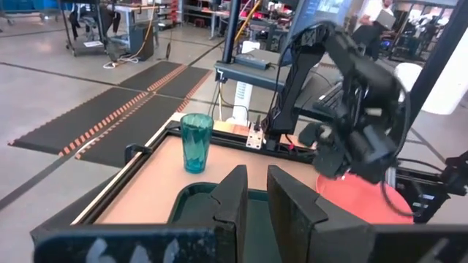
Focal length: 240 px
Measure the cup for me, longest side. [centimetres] 19.0
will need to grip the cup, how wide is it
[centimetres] 7.9
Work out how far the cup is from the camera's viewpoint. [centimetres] 70.2
